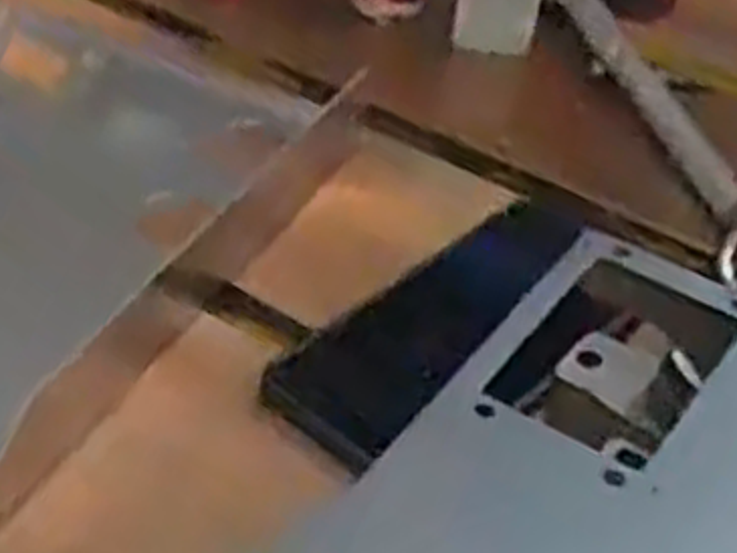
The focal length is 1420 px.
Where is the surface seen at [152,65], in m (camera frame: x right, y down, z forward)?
(-0.113, -0.111, 0.740)

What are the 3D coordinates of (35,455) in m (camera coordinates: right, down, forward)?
(-0.114, 0.061, 0.487)

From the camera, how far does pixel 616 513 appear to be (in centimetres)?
33.7

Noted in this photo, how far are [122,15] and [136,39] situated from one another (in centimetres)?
1.5

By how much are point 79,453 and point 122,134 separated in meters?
0.266

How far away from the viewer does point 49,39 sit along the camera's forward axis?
2.302 ft

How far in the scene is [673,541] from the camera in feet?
1.095

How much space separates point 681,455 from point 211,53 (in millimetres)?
483

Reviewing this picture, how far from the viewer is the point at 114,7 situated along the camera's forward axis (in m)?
0.739

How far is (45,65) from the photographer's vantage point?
0.696 meters

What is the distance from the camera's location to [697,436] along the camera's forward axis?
0.353m

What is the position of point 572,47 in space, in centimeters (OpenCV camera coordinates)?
(10.6, -11.9, 73.6)

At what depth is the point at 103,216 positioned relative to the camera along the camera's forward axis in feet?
2.415

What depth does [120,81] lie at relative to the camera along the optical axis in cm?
72.7

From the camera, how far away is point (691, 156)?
0.655 meters

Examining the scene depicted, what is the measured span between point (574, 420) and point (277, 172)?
0.176 m
